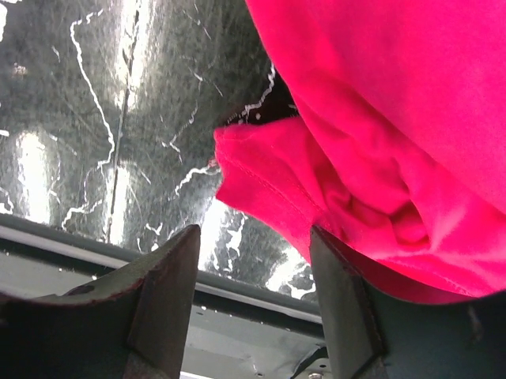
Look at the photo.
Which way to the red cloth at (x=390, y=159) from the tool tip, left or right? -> Right
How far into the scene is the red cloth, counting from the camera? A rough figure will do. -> 0.12 m
